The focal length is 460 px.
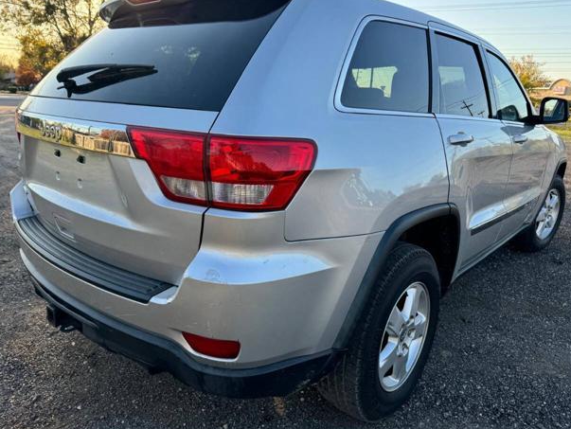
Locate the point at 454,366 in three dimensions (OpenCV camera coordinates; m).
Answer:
(0.98, 0.88, 2.65)

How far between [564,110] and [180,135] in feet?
11.7

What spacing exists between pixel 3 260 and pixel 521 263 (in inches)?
180

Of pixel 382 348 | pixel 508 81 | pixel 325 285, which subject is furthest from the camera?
pixel 508 81

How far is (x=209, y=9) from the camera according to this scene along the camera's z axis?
1899 mm

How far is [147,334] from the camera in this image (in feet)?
5.59

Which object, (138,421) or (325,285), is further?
(138,421)

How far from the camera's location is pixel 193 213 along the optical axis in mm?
1510

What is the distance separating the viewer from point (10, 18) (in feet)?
93.1

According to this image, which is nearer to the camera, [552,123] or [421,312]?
[421,312]

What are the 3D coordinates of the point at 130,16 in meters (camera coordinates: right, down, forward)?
(-0.77, -0.98, 2.25)

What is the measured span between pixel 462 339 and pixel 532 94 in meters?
40.9

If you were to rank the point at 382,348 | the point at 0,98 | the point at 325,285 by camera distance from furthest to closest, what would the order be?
1. the point at 0,98
2. the point at 382,348
3. the point at 325,285

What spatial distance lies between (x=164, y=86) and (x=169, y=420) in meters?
1.52

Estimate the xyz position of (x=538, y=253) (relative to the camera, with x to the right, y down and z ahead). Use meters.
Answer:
(2.55, 0.39, 4.58)

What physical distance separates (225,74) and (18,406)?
73.5 inches

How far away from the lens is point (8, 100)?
28493 mm

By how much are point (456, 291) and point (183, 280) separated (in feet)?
9.00

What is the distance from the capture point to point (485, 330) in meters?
3.04

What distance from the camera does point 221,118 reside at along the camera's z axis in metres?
1.49

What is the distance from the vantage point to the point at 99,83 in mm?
1915

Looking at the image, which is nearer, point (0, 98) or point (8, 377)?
point (8, 377)

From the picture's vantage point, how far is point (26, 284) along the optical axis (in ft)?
11.1
